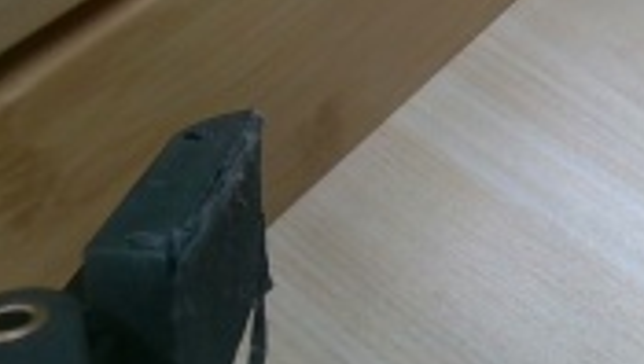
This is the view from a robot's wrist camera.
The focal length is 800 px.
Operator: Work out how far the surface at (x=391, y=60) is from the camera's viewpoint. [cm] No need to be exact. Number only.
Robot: 17
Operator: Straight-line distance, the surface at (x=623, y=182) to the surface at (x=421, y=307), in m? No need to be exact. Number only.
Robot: 0.05
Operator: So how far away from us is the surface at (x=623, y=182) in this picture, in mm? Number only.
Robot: 173
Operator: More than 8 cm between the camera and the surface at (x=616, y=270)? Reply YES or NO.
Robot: YES
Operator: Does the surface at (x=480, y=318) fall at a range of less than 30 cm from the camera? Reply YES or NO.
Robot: YES
